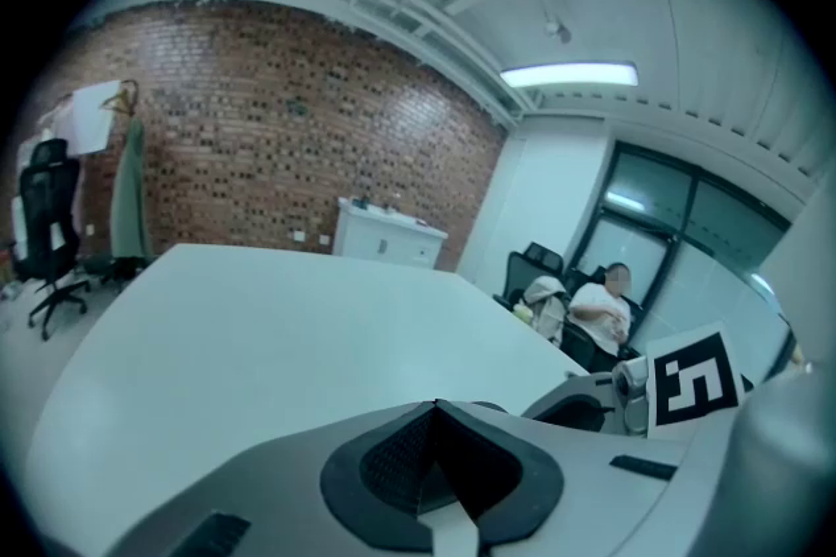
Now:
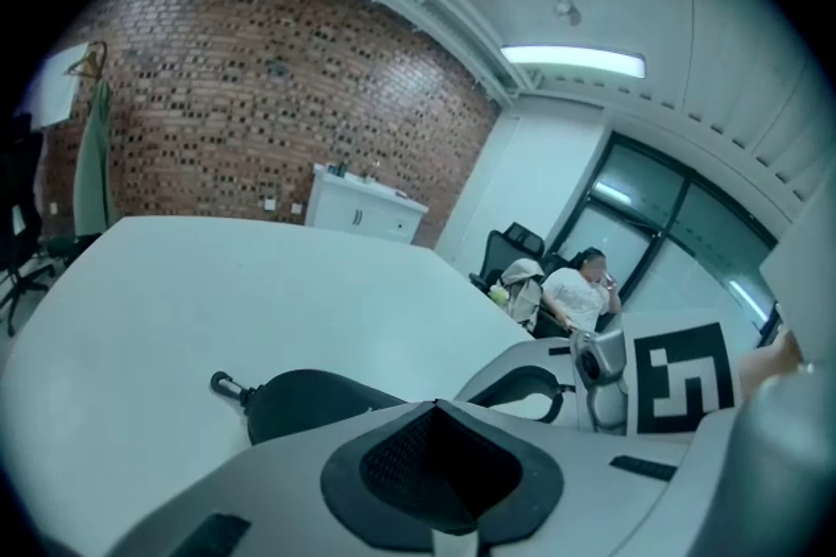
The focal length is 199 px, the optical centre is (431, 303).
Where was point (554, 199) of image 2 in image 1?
[568, 215]
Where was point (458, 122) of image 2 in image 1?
[468, 149]
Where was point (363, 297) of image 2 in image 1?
[410, 318]
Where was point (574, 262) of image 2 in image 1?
[595, 276]
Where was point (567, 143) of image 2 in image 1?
[574, 157]
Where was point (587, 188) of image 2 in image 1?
[599, 200]
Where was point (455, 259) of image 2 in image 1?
[477, 281]
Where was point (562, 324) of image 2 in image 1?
[588, 339]
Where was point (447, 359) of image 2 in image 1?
[487, 368]
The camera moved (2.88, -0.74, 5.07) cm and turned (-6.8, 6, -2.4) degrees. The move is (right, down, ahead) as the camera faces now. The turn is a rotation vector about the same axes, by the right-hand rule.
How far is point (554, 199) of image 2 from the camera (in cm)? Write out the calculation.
Same point in image 1: (568, 215)
Lens distortion: too large to triangulate
Depth by eye ~ 167.6 cm
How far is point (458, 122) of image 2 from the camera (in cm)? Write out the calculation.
Same point in image 1: (468, 149)
Lens distortion: too large to triangulate
Depth by eye ~ 180.9 cm
